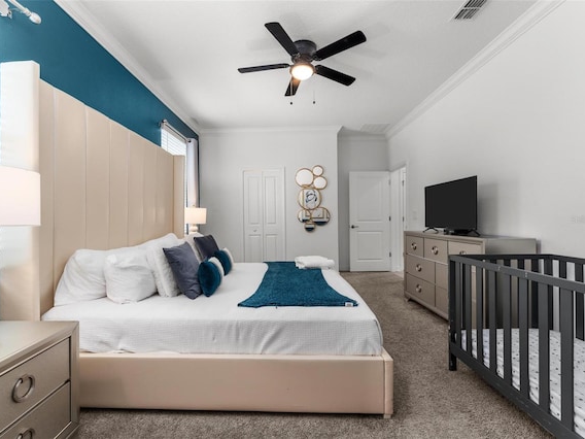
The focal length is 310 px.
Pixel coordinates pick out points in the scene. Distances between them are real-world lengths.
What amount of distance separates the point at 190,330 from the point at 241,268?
1454 mm

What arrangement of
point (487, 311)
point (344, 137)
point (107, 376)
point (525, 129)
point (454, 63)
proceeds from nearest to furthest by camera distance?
point (107, 376)
point (487, 311)
point (525, 129)
point (454, 63)
point (344, 137)

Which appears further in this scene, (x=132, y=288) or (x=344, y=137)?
(x=344, y=137)

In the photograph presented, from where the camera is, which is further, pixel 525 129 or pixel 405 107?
pixel 405 107

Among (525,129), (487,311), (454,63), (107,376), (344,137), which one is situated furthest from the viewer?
(344,137)

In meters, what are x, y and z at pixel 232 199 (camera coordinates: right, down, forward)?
(-1.05, -0.35, 5.31)

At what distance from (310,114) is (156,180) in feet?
8.26

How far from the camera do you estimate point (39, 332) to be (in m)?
1.33

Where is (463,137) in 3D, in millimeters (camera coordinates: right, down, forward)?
(1840, -884, 3432)

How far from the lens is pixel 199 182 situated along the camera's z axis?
5.28m

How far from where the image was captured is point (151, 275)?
2.01m

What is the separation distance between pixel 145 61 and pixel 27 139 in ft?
5.74

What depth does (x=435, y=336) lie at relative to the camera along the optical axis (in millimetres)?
2767

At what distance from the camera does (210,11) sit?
2.27m

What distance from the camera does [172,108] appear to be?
3978 mm

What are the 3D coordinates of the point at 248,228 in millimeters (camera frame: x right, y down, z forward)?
(-765, 150, 5297)

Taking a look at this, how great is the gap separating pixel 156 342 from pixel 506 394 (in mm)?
1874

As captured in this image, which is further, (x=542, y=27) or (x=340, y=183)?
(x=340, y=183)

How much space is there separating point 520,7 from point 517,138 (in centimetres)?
96

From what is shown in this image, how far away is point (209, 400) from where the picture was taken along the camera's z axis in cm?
166

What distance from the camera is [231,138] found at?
17.4ft

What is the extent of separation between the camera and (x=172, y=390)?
5.44ft

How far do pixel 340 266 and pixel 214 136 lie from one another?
3251 mm
